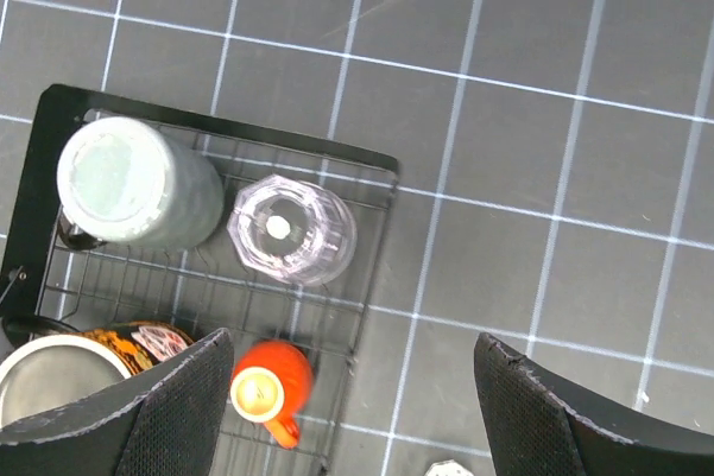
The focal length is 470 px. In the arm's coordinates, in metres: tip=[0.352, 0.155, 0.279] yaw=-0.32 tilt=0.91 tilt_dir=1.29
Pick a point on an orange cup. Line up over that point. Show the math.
Orange cup: pixel (272, 379)
Going straight down, the gripper lands at: (371, 314)
Gap right in the image ≈ -0.068 m
Gap up in the image ≈ -0.045 m
Image right, in the arm's axes = (cos(yaw), sin(yaw)) = (cos(-0.32), sin(-0.32)) = (0.949, -0.315)
Image up, in the arm's axes = (-sin(yaw), cos(yaw)) = (0.315, 0.949)
Move = gap right × image right + gap up × image up = -0.068 × (0.949, -0.315) + (-0.045) × (0.315, 0.949) = (-0.079, -0.021) m
Target = tip + move = (0.352, 0.155) + (-0.079, -0.021) = (0.273, 0.134) m
Length of the move = √((-0.079)² + (-0.021)²) = 0.082 m
Already lined up (within 0.02 m)? 0.082 ≥ 0.02, so no
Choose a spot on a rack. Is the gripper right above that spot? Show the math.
Rack: pixel (198, 290)
Going straight down, the gripper lands at: (371, 314)
Gap right in the image ≈ -0.154 m
Gap up in the image ≈ 0.021 m
Image right, in the arm's axes = (cos(yaw), sin(yaw)) = (cos(-0.32), sin(-0.32)) = (0.949, -0.315)
Image up, in the arm's axes = (-sin(yaw), cos(yaw)) = (0.315, 0.949)
Move = gap right × image right + gap up × image up = -0.154 × (0.949, -0.315) + 0.021 × (0.315, 0.949) = (-0.140, 0.068) m
Target = tip + move = (0.352, 0.155) + (-0.140, 0.068) = (0.212, 0.223) m
Length of the move = √((-0.140)² + 0.068²) = 0.156 m
Lined up (within 0.02 m)? 0.156 ≥ 0.02, so no
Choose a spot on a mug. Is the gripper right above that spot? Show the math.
Mug: pixel (67, 365)
Going straight down, the gripper lands at: (371, 314)
Gap right in the image ≈ -0.184 m
Gap up in the image ≈ -0.029 m
Image right, in the arm's axes = (cos(yaw), sin(yaw)) = (cos(-0.32), sin(-0.32)) = (0.949, -0.315)
Image up, in the arm's axes = (-sin(yaw), cos(yaw)) = (0.315, 0.949)
Move = gap right × image right + gap up × image up = -0.184 × (0.949, -0.315) + (-0.029) × (0.315, 0.949) = (-0.184, 0.030) m
Target = tip + move = (0.352, 0.155) + (-0.184, 0.030) = (0.168, 0.185) m
Length of the move = √((-0.184)² + 0.030²) = 0.186 m
Lined up (within 0.02 m)? 0.186 ≥ 0.02, so no
